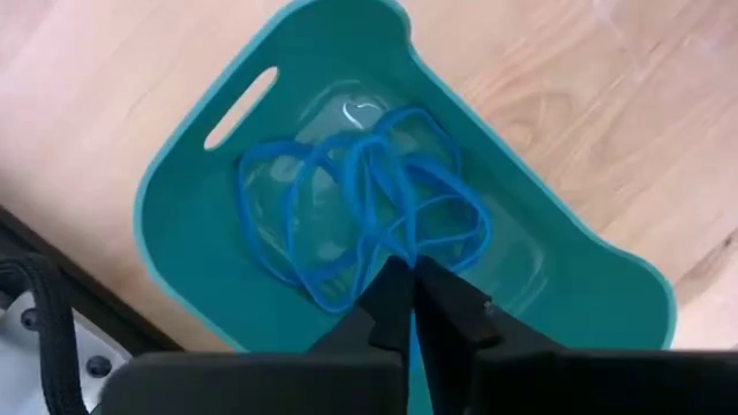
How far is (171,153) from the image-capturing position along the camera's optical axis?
0.327ft

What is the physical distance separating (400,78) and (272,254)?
0.09m

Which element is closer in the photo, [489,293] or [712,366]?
[712,366]

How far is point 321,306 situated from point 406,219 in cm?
5.1

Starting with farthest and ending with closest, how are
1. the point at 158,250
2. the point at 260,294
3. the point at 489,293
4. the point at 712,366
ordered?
the point at 489,293 → the point at 260,294 → the point at 158,250 → the point at 712,366

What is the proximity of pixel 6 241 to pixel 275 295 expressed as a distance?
10.6 centimetres

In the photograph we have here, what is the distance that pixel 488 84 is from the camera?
156mm

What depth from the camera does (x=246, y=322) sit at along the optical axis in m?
0.12

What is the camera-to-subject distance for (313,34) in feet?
0.36

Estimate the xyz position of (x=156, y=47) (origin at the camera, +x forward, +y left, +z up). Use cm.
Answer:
(14.8, 8.7, 6.5)

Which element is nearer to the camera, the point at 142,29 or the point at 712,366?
the point at 712,366

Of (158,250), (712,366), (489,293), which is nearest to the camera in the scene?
(712,366)

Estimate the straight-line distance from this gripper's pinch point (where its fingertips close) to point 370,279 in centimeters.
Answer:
5.2

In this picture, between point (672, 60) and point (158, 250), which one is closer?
point (158, 250)

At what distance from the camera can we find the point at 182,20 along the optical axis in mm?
147

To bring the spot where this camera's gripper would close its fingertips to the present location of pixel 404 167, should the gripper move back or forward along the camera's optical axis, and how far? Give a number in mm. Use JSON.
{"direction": "forward", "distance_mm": 41}

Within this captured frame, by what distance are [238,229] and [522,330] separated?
115 mm

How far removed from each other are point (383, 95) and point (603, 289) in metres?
0.11

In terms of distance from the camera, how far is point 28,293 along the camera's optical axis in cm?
13.4

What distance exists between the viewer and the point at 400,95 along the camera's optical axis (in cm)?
14.4

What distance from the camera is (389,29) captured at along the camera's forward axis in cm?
10.6

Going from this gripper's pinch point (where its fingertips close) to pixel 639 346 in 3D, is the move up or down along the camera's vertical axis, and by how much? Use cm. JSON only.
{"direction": "down", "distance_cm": 2.4}

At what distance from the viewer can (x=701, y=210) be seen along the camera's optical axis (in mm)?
170

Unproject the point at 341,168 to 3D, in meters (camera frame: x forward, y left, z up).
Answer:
(0.152, 0.012, 0.017)

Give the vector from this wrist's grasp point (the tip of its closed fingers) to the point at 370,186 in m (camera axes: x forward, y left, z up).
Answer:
(0.041, 0.011, 0.029)

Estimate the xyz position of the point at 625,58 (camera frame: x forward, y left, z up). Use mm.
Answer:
(157, -107, 65)

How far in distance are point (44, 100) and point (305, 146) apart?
0.11 metres
